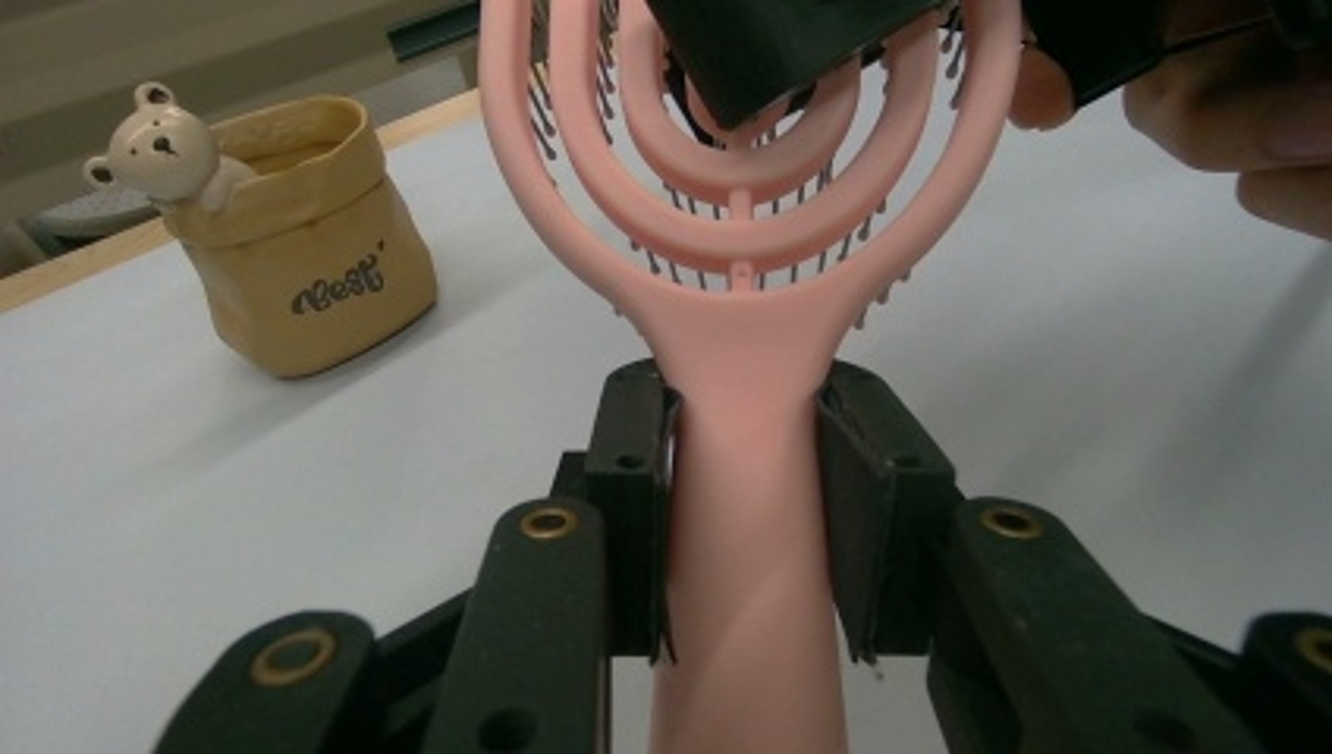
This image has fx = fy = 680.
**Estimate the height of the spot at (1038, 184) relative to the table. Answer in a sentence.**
Its height is 0 cm.

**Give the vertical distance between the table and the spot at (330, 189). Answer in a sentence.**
Its height is 7 cm.

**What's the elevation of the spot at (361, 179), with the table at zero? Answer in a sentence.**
It's 6 cm up.

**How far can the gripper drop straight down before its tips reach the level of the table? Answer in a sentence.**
I'd estimate 8 cm.

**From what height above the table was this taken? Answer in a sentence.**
The camera is at 17 cm.

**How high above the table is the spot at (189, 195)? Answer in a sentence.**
Its height is 8 cm.

